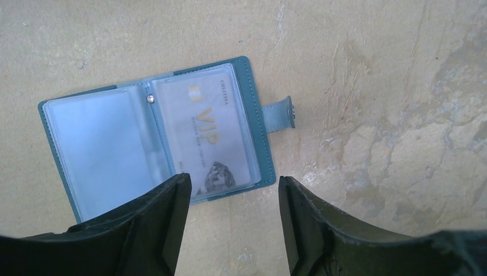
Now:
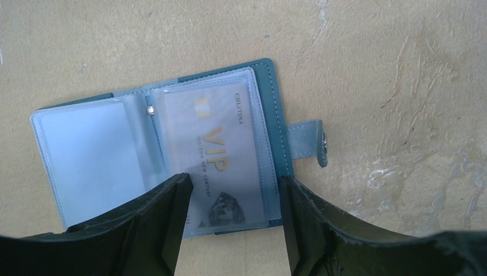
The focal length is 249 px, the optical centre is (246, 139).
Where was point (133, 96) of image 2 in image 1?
[135, 87]
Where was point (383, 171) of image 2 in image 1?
[329, 140]
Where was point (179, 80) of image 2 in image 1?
[174, 73]
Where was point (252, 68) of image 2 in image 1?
[232, 64]
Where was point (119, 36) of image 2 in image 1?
[118, 38]
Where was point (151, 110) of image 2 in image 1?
[150, 99]
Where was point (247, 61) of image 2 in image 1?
[228, 58]
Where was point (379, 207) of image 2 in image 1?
[328, 168]
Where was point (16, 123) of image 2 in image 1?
[12, 116]
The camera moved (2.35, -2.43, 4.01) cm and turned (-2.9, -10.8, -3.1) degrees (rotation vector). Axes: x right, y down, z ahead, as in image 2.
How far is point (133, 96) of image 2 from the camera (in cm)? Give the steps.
Match in image 1: (135, 87)
Lens distortion: small
With the camera's turn undone = (135, 87) rotated by (2.9, 10.8, 3.1) degrees = (190, 73)
Parallax in x = 190 - 133 = 57 px
Pixels from centre = 190 - 246 = -56 px
Depth = (focal length * move right - pixels from centre * move ahead) / parallax = (249 * 2.35 - (-56) * 4.01) / 57 = (585.15 - (-224.56)) / 57 = 809.71 / 57 = 14.2 cm
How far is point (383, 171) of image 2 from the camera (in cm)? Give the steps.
Match in image 1: (329, 140)
Lens distortion: small
With the camera's turn undone = (329, 140) rotated by (2.9, 10.8, 3.1) degrees = (386, 133)
Parallax in y = 133 - 171 = -38 px
Pixels from centre = 133 - 139 = -6 px
Depth = (focal length * move down - pixels from centre * move ahead) / parallax = (249 * (-2.43) - (-6) * 4.01) / (-38) = (-605.07 - (-24.06)) / (-38) = -581.01 / (-38) = 15.3 cm
